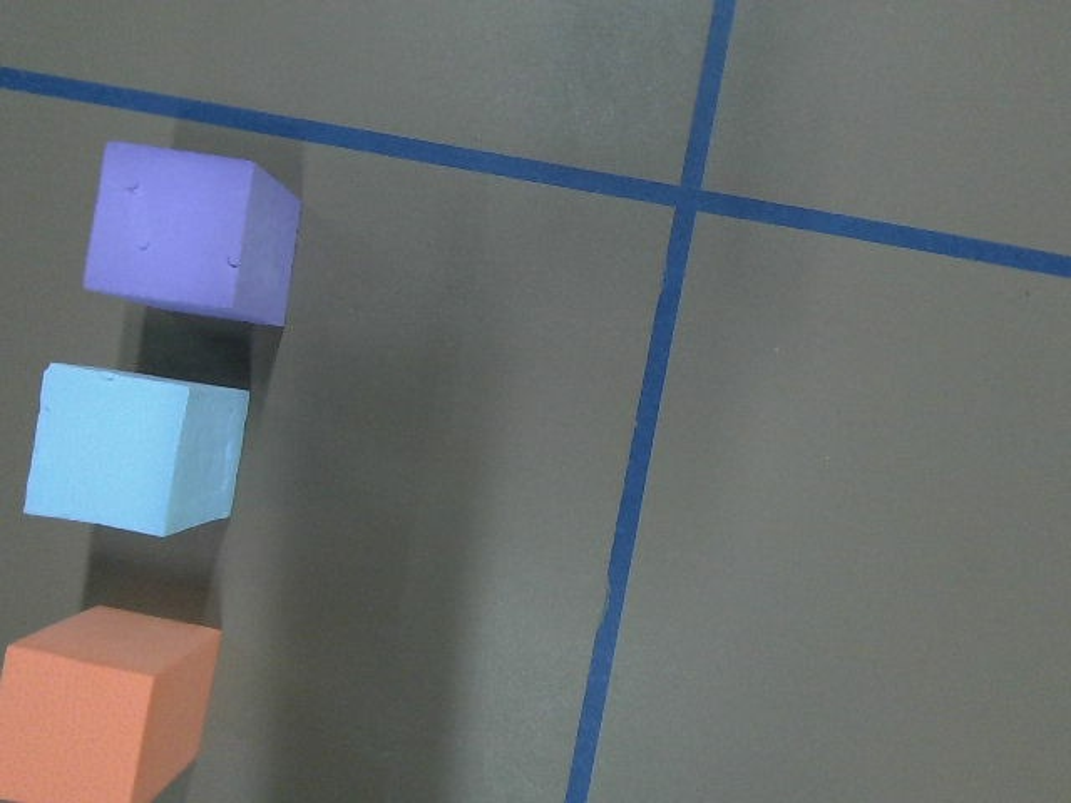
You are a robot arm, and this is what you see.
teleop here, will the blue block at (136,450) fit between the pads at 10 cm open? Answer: Yes
